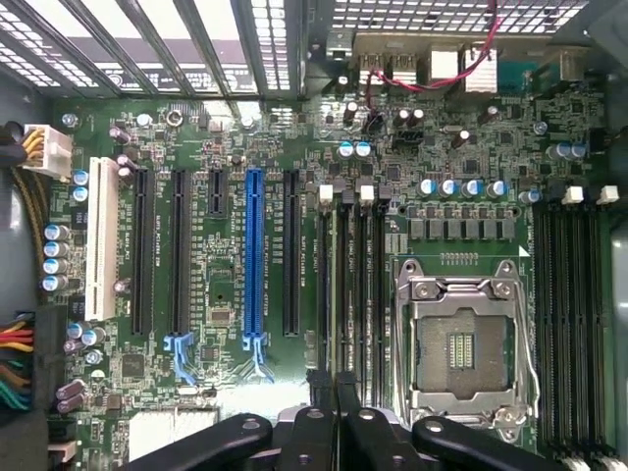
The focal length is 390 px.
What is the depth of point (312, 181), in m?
0.22
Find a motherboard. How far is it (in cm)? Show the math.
Location: (276, 244)
Edge pixels: (44, 285), (536, 272)
Span in the image = √((536 - 44)² + (285 - 272)²) = 492 px
True span ≈ 27.2 cm
Depth = focal length · true span / span in the image = 390 · 27.2 / 492 = 21.6 cm
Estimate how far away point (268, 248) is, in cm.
21.7
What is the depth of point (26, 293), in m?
0.20
